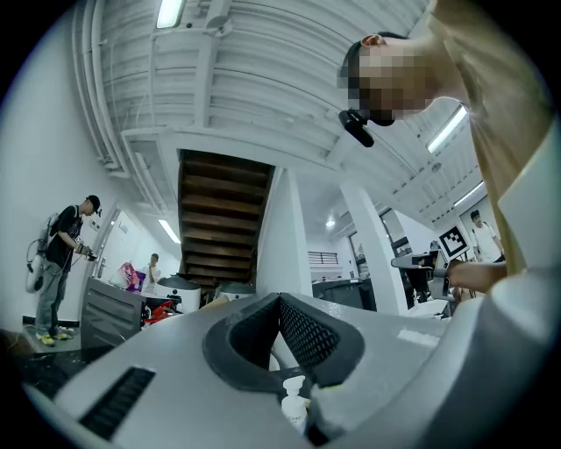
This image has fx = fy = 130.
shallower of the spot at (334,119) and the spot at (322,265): the spot at (334,119)
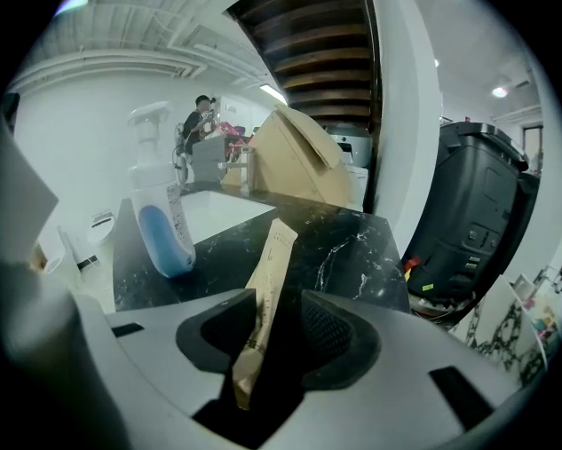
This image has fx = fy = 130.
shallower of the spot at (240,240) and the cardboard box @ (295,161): the spot at (240,240)
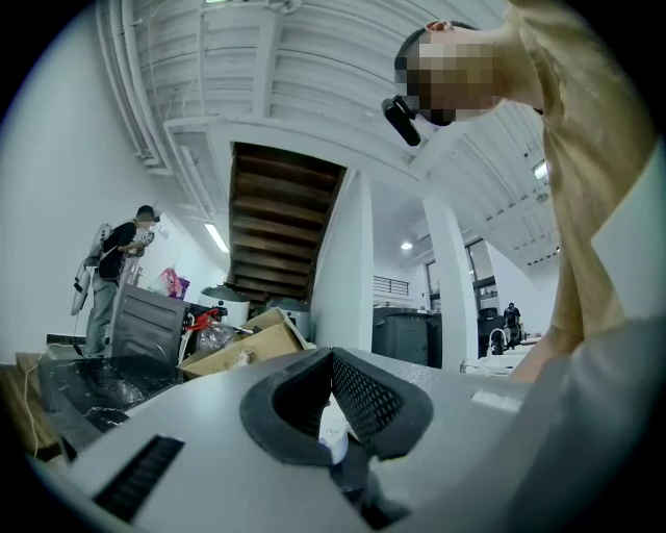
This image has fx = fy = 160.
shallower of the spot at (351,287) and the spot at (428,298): the spot at (351,287)
